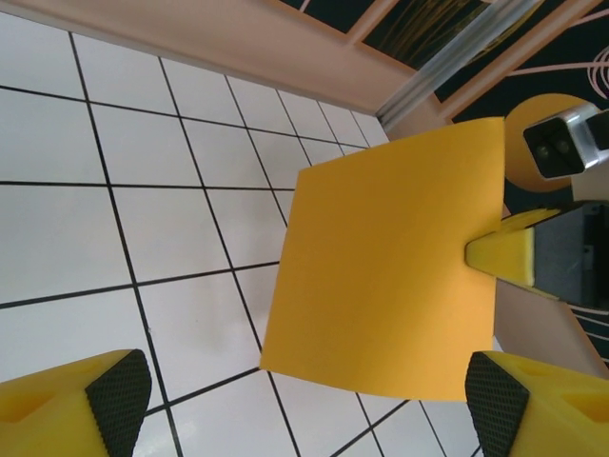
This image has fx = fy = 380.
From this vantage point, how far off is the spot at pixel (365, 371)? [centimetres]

24.5

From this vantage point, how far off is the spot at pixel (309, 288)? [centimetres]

29.0

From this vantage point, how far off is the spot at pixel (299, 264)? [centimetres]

30.3

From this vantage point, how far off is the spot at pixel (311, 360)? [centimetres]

27.2

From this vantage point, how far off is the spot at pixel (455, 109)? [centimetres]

79.8

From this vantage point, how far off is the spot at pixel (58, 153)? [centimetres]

33.0

